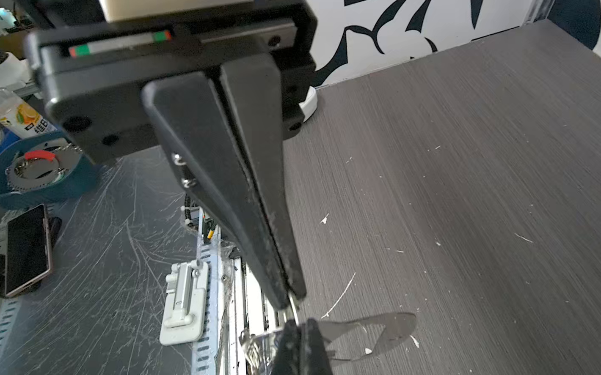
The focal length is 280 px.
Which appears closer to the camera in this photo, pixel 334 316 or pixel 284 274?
pixel 284 274

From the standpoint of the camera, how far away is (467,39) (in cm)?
71.8

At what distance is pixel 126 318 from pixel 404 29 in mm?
792

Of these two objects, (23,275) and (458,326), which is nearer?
(458,326)

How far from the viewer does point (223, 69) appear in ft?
0.299

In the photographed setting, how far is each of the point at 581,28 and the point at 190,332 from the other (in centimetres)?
95.0

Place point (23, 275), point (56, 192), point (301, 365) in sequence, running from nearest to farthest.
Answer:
1. point (301, 365)
2. point (23, 275)
3. point (56, 192)

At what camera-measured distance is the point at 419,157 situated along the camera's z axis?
0.517 m

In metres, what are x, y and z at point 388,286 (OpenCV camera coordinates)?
(0.127, 0.132, 0.418)

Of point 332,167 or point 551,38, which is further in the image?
point 551,38

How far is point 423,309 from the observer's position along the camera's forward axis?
15.56 inches

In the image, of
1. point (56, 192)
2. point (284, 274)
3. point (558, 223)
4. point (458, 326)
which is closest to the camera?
point (284, 274)

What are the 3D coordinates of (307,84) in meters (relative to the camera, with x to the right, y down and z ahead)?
(0.003, -0.048, 0.138)

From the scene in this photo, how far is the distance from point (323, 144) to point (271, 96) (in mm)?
485

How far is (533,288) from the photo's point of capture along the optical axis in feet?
1.254

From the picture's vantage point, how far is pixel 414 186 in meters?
0.489

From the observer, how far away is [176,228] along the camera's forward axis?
53.6cm

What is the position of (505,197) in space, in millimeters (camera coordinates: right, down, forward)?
(325, 13, 450)

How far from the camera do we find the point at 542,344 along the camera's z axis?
13.85 inches

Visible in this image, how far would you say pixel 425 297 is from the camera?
1.317ft

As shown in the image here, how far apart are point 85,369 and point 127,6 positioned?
0.538m

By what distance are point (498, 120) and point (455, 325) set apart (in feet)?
1.194

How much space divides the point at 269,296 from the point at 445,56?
71.9cm
